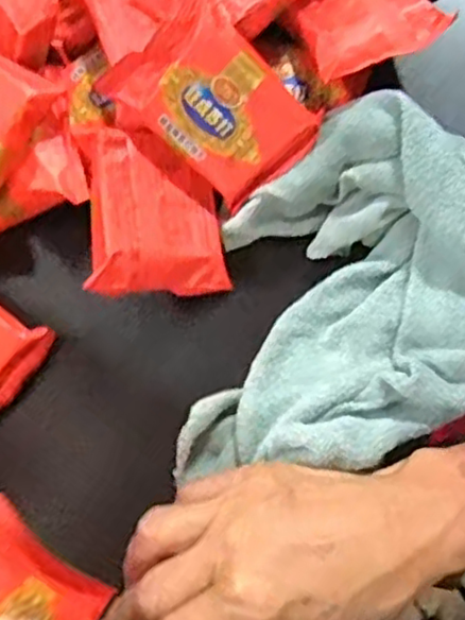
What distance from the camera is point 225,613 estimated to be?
0.909 feet

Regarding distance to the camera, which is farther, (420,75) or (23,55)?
(420,75)

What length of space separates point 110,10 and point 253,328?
17.1 cm

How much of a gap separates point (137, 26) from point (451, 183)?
0.554 feet

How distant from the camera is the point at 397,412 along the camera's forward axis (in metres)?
0.331

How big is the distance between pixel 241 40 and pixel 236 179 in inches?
2.44

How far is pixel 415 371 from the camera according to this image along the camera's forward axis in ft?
1.034

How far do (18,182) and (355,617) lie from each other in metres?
0.246

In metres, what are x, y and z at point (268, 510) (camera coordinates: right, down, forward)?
(0.015, 0.082, 0.291)

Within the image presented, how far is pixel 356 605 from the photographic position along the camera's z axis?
27.8 cm

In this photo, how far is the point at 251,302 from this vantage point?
37.2cm

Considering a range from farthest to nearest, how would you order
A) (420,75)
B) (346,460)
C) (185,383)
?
(420,75) > (185,383) > (346,460)

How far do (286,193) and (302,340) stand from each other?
70 mm

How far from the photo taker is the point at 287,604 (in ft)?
0.900

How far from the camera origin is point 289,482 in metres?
0.304

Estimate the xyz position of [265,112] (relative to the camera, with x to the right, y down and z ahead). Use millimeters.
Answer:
(16, -90, 326)

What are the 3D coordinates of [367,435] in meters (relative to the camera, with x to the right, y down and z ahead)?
(0.061, 0.056, 0.314)

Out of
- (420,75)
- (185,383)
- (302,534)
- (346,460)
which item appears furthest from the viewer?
(420,75)

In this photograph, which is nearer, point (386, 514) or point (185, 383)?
point (386, 514)

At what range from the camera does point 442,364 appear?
1.071 feet

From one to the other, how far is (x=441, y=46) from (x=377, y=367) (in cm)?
87.1

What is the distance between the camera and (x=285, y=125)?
32.7 cm

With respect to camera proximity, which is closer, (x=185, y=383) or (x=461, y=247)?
(x=461, y=247)
